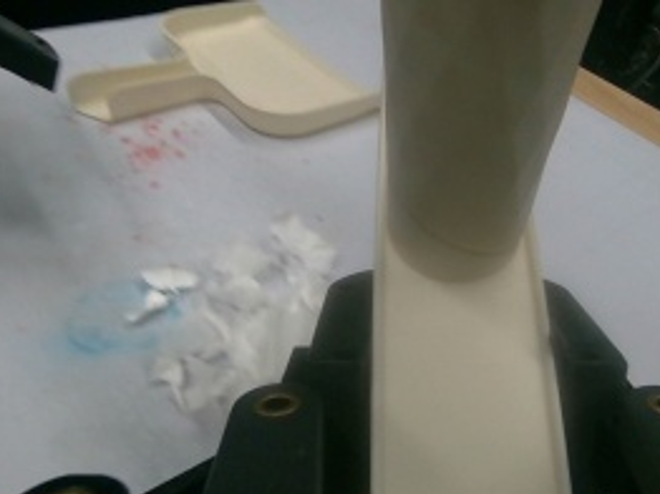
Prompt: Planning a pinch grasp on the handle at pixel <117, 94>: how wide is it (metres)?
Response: 0.031m.

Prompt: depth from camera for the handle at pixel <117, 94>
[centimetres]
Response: 33.8cm.

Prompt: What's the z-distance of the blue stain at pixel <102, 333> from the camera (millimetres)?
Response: 243mm.

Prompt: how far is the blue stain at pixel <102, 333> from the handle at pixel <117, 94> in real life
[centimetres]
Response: 17.7cm.

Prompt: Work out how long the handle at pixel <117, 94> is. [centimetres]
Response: 8.4cm.

